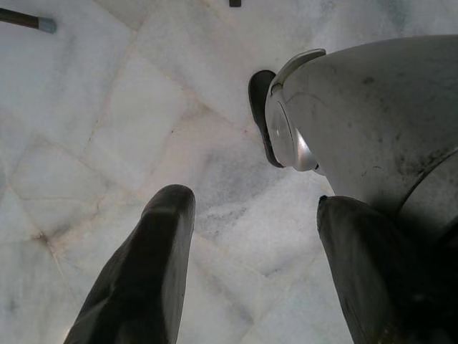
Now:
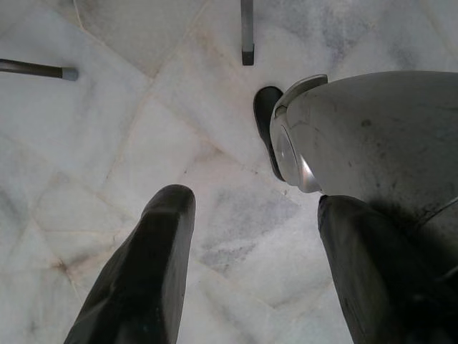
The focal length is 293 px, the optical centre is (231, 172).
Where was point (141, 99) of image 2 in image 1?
[124, 53]
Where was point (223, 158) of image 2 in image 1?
[211, 115]
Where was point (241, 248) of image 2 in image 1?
[231, 212]
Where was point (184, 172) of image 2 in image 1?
[171, 132]
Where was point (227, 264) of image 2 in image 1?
[217, 231]
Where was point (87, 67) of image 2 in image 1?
[66, 19]
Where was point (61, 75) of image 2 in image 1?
[37, 25]
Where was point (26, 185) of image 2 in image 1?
[2, 150]
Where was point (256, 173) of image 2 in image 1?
[246, 131]
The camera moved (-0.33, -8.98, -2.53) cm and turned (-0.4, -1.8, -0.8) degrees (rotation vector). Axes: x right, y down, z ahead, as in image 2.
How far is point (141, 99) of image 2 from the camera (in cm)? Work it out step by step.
In image 1: (124, 53)
Lens distortion: small
Corrected for the turn = (124, 53) rotated by (0.4, 1.8, 0.8) degrees = (136, 51)
Shift in y = 51 - 99 = -48 px
Pixels from centre = 51 - 172 = -121 px
Depth = (focal length × move down - pixels from centre × move ahead) / shift = (293 × (-8.98) - (-121) × (-2.53)) / (-48) = (-2631.14 - 306.13) / (-48) = -2937.27 / (-48) = 61.2 cm
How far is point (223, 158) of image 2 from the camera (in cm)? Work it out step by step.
In image 1: (211, 115)
Lens distortion: small
Corrected for the turn = (211, 115) rotated by (0.4, 1.8, 0.8) degrees = (221, 113)
Shift in y = 113 - 158 = -45 px
Pixels from centre = 113 - 172 = -59 px
Depth = (focal length × move down - pixels from centre × move ahead) / shift = (293 × (-8.98) - (-59) × (-2.53)) / (-45) = (-2631.14 - 149.27) / (-45) = -2780.41 / (-45) = 61.8 cm
